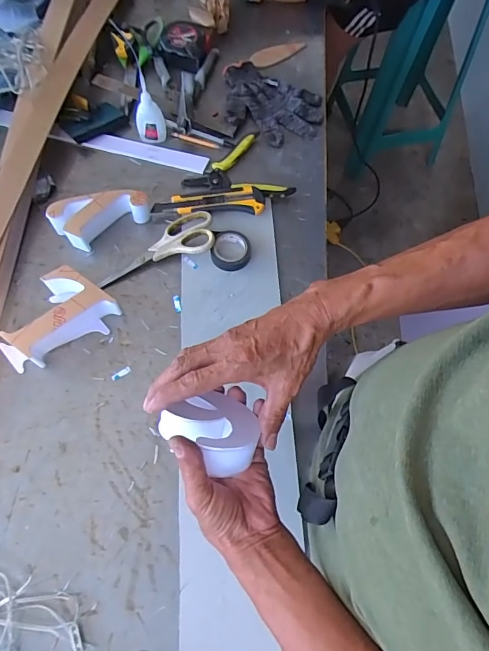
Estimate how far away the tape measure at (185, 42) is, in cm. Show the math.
Edge pixels: (160, 40), (210, 40)
True span ~ 9.1 cm
Apparent span = 210 - 160 = 50 px
Focal length ~ 430 px
Depth = focal length * true span / apparent span = 430 * 9.1 / 50 = 78.3 cm
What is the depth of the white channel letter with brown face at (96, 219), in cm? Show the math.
Edge pixels: (53, 228), (150, 208)
True span ~ 14.4 cm
Apparent span = sqrt((150 - 53)**2 + (228 - 208)**2) = 99 px
Depth = focal length * true span / apparent span = 430 * 14.4 / 99 = 62.5 cm
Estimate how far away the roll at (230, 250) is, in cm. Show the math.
Edge pixels: (230, 230), (230, 271)
True span ~ 6.0 cm
Apparent span = 271 - 230 = 41 px
Depth = focal length * true span / apparent span = 430 * 6.0 / 41 = 62.9 cm
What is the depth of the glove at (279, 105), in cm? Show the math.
Edge pixels: (224, 74), (322, 122)
True span ~ 19.0 cm
Apparent span = sqrt((322 - 224)**2 + (122 - 74)**2) = 109 px
Depth = focal length * true span / apparent span = 430 * 19.0 / 109 = 75.0 cm
